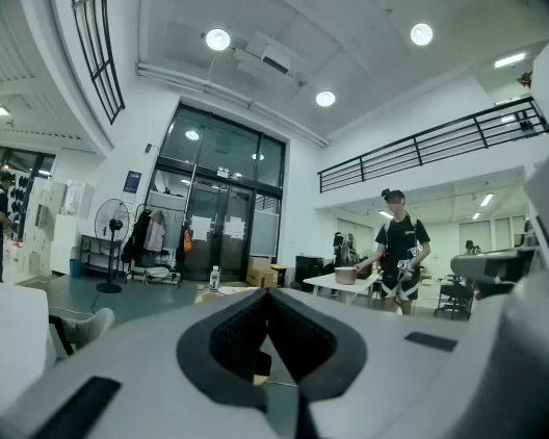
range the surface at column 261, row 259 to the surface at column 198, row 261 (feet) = 5.0
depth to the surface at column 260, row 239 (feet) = 14.3
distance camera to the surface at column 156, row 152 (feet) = 9.0
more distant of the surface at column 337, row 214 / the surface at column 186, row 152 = surface at column 337, row 214
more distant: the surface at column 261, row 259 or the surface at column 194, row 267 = surface at column 261, row 259
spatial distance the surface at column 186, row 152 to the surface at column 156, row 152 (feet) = 2.5
